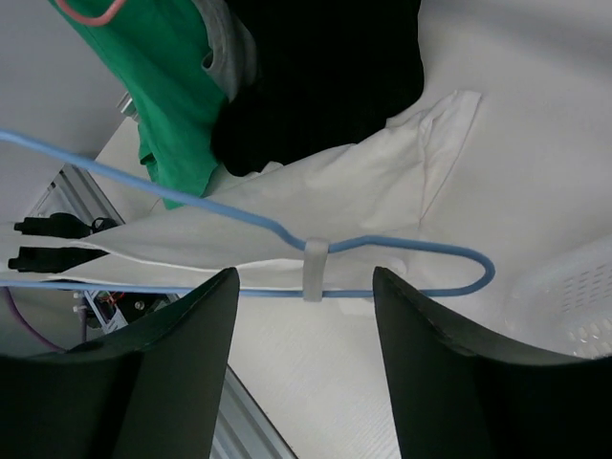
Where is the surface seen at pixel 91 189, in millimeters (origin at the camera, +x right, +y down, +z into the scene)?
(-395, -82, 678)

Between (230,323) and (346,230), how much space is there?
31.0 cm

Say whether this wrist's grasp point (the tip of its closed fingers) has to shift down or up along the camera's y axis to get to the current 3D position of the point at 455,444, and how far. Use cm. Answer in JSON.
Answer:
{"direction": "down", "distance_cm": 2.3}

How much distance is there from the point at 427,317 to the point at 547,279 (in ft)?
0.675

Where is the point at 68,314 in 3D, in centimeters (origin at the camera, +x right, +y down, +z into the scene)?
(-39.6, 13.2, 61.2)

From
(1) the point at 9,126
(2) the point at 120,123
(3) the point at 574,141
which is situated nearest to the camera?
(3) the point at 574,141

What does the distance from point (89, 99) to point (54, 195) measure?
0.662 feet

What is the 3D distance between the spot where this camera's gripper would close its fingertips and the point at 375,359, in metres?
0.270

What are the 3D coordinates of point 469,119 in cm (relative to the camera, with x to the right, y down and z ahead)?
(18.0, -12.8, 41.1)

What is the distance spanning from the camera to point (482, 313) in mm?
354

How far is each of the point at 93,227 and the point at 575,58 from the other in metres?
0.680

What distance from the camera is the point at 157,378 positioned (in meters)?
0.073

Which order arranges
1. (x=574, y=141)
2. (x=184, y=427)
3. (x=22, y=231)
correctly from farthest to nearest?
(x=22, y=231) > (x=574, y=141) > (x=184, y=427)

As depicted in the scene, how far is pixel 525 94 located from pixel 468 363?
0.427 meters

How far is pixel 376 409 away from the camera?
0.371 m

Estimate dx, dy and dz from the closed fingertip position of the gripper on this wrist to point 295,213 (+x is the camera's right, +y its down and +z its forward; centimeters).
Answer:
(-1.3, -4.4, 32.3)

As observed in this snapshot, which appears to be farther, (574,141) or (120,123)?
(120,123)

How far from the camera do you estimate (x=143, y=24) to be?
1.114 feet

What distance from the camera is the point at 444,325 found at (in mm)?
88

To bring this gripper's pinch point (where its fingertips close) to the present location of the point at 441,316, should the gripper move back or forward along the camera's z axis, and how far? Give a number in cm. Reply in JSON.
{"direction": "back", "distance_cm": 5.4}

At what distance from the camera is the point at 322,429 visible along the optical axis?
0.388 meters

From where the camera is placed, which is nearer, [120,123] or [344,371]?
[344,371]

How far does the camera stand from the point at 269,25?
309mm

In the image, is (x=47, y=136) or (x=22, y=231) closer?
(x=22, y=231)

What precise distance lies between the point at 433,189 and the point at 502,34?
19.9 centimetres

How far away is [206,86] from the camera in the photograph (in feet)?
1.461

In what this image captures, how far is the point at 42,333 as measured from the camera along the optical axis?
2.065 ft
